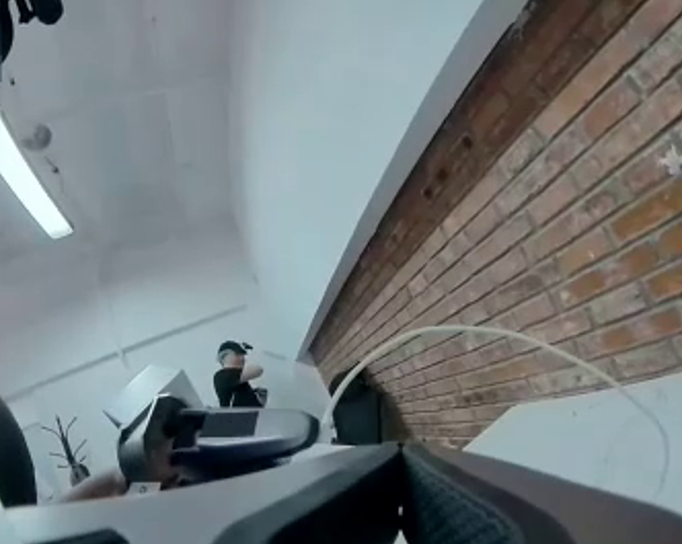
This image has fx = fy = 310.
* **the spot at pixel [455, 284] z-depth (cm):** 82.4
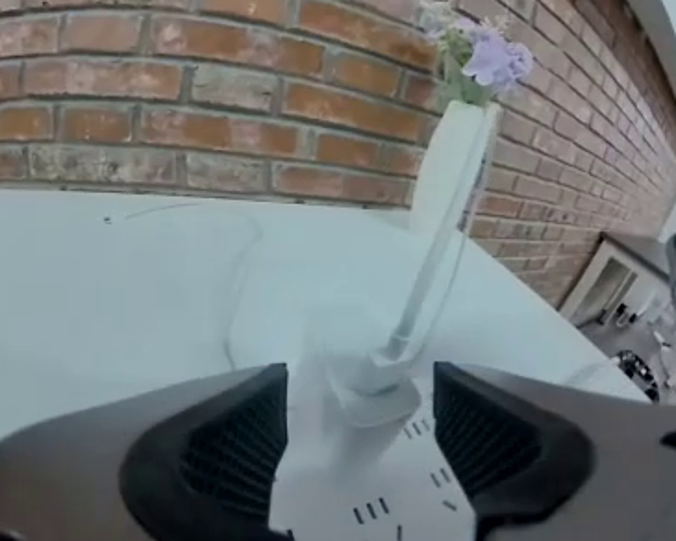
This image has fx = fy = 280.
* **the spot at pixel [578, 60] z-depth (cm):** 40.2
